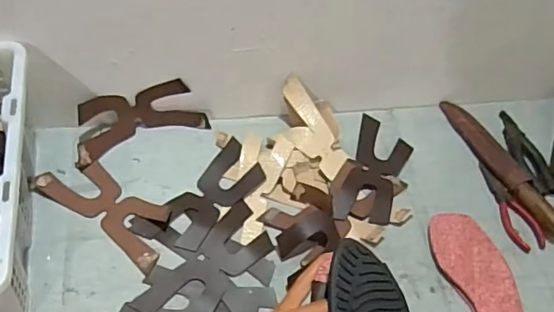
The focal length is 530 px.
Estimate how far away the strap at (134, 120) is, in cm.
79.3
